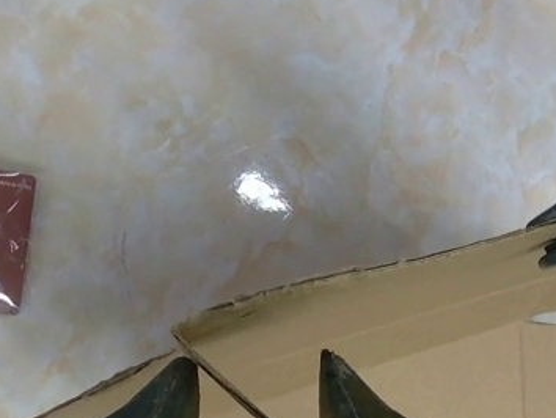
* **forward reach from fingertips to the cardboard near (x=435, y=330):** 12.0 cm
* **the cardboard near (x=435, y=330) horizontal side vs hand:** right
